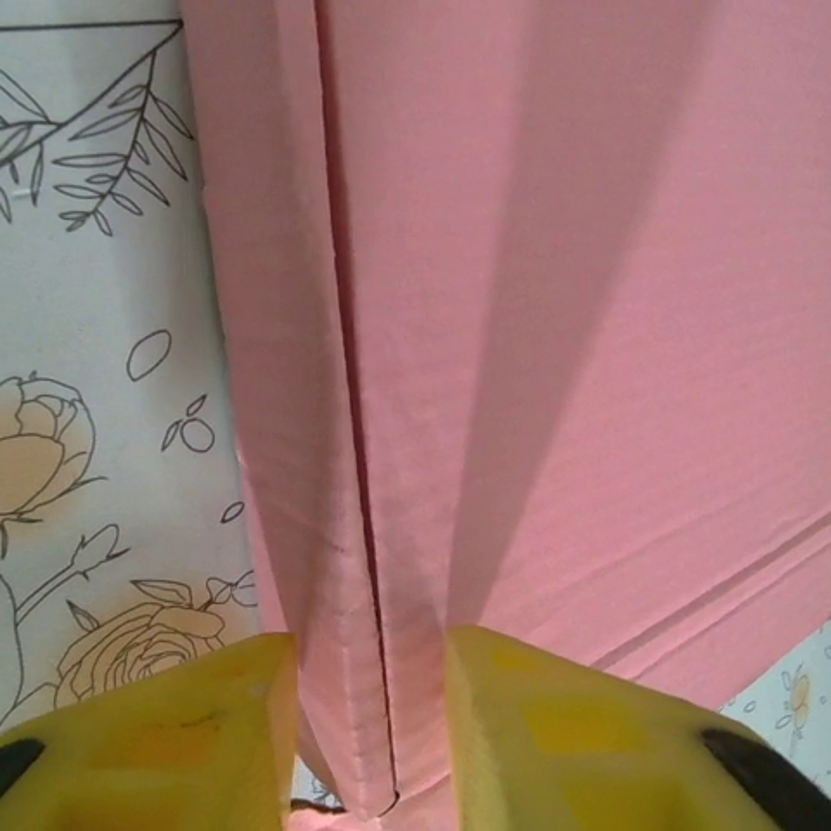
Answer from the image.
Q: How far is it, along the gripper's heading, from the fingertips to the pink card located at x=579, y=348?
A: 4.7cm.
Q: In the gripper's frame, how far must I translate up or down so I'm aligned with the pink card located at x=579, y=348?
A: 2.9cm up.
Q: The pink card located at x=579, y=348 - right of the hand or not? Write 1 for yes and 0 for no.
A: 1
